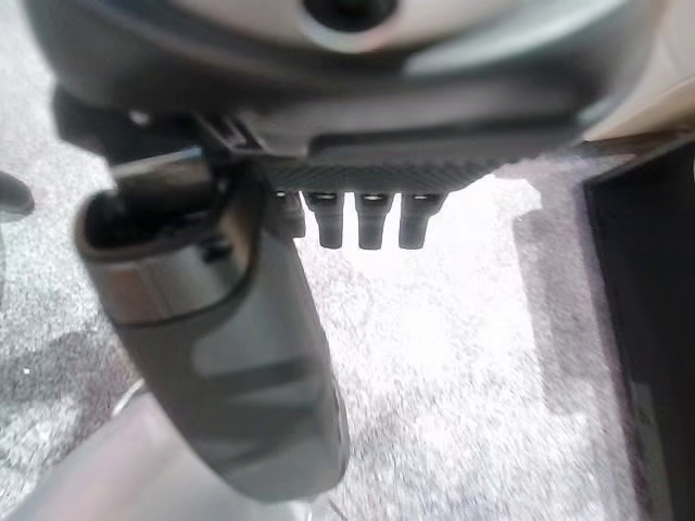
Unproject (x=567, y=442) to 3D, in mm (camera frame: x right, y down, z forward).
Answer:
(376, 292, 565)

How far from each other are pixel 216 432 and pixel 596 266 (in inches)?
28.30

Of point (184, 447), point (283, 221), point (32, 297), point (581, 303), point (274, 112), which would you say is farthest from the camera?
point (581, 303)

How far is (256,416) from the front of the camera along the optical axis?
7.6 cm

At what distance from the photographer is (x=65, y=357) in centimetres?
45.1

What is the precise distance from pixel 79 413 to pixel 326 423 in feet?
1.734

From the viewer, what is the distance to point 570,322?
58.5 centimetres

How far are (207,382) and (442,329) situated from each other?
0.522m

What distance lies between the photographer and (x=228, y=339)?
0.064m

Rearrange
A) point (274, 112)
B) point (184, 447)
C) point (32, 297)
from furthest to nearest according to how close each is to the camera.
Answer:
point (32, 297)
point (184, 447)
point (274, 112)

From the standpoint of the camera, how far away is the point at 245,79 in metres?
0.048

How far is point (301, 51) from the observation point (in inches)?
1.82

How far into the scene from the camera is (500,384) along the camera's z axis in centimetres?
55.6

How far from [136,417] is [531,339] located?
600mm

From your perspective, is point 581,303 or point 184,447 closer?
point 184,447

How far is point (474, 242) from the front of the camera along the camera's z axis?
1.880 ft

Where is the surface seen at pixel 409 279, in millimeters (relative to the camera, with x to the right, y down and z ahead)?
(104, 13, 548)

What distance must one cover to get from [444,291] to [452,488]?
315 mm

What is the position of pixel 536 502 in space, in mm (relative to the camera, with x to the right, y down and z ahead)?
(314, 382, 546)

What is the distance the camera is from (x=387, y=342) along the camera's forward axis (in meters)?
0.533

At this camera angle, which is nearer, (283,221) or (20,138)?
(283,221)

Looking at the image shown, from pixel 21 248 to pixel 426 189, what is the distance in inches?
23.76

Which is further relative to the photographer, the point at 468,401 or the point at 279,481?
the point at 468,401
